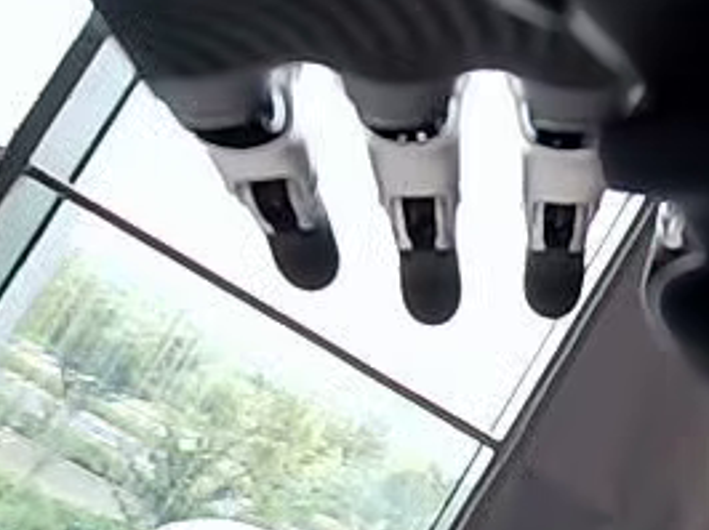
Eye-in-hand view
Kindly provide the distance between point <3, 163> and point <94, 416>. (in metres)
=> 0.66 metres
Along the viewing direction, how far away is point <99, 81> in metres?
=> Estimated at 2.42 metres.
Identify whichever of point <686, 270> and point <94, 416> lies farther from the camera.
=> point <94, 416>
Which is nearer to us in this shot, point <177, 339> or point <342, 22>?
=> Pretty sure it's point <342, 22>.
